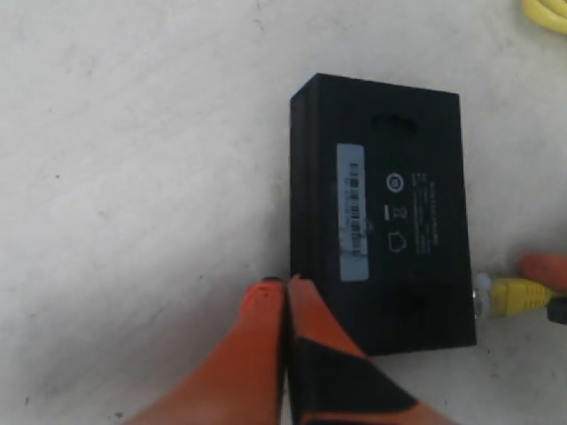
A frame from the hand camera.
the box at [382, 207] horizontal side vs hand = right
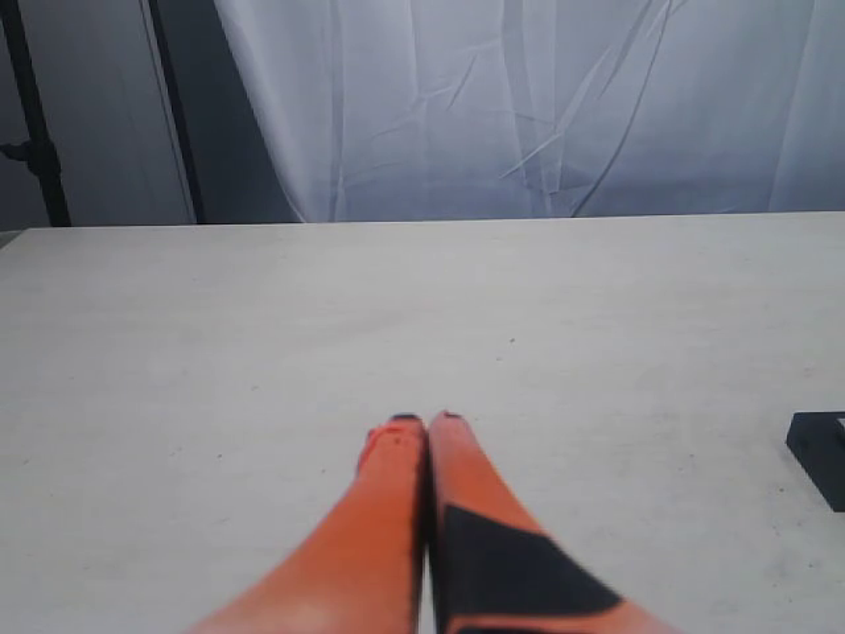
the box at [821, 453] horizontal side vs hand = right
